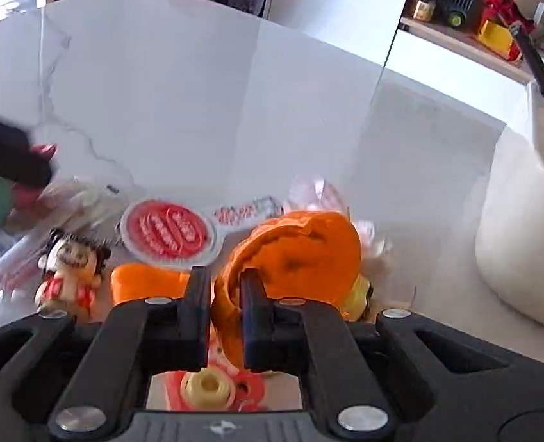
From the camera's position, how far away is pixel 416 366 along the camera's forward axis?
7.4cm

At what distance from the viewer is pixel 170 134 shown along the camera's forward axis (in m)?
0.395

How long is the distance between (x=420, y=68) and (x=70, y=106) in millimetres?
1305

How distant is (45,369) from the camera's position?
71 mm

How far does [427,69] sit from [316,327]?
1.517m

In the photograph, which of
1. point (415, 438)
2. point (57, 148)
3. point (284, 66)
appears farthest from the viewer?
point (284, 66)

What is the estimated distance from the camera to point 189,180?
0.357 meters

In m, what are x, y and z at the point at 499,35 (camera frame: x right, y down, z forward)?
(0.793, -0.604, 1.402)

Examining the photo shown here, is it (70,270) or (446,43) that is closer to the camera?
(70,270)

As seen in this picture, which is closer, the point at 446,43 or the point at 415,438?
the point at 415,438

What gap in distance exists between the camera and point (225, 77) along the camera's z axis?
1.618ft

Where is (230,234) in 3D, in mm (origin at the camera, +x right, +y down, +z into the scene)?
(-28, 9, 325)

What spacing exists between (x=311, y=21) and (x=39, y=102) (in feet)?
4.589

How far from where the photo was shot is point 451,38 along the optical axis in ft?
4.527

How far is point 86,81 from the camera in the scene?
0.429 m

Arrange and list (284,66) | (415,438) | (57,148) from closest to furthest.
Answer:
(415,438), (57,148), (284,66)

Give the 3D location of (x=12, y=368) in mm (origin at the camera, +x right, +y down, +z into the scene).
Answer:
(-40, 25, 65)

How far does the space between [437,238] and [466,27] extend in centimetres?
141.2

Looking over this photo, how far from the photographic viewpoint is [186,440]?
0.182 ft

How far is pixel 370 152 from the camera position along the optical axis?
0.447 m

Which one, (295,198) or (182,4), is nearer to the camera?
(295,198)

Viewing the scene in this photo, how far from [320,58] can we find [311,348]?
0.568 metres

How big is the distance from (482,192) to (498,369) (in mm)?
419
